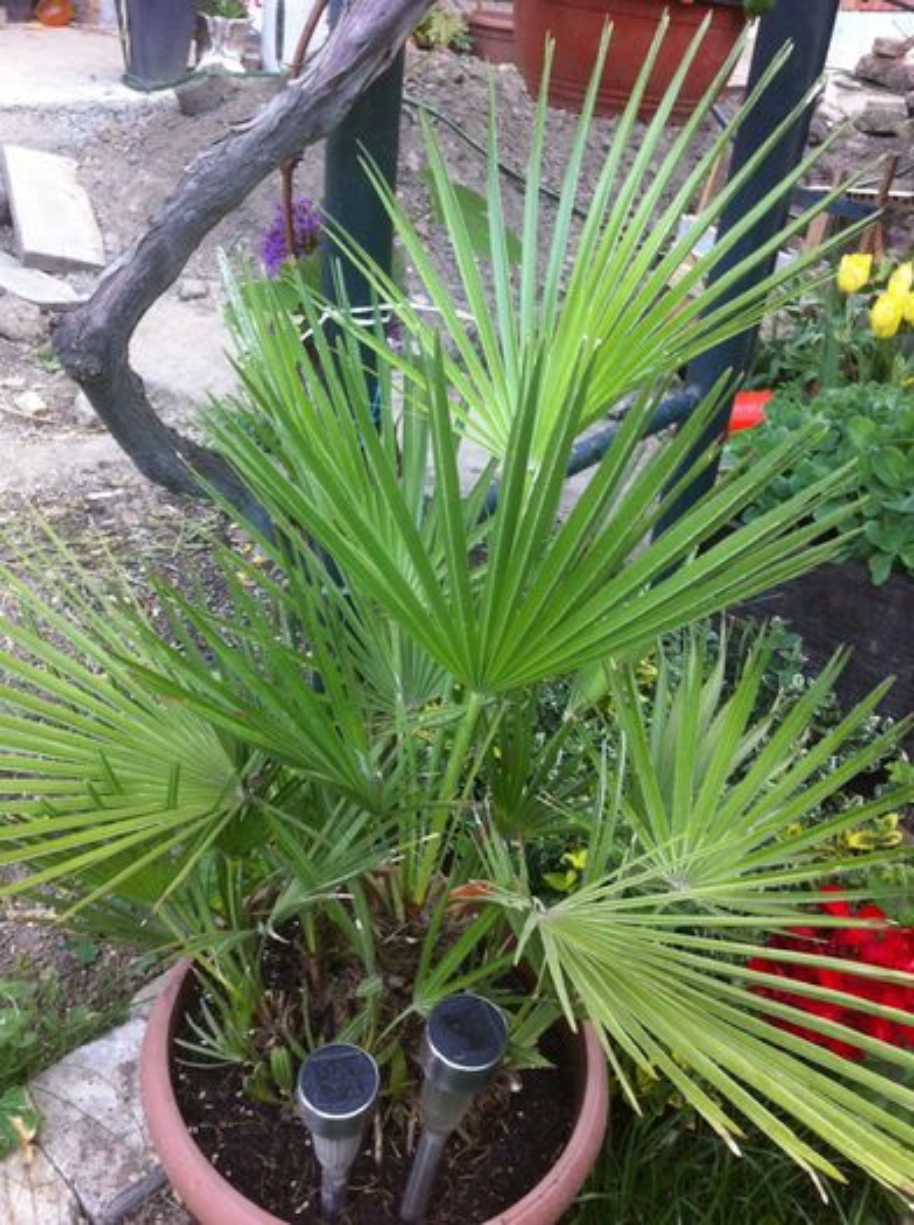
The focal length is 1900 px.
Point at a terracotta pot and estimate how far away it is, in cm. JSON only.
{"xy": [238, 1209], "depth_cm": 139.4}
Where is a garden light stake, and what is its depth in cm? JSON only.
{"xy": [336, 1114], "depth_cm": 127.5}
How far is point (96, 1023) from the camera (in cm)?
177.7
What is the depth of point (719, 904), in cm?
130.6
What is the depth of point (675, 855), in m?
1.322
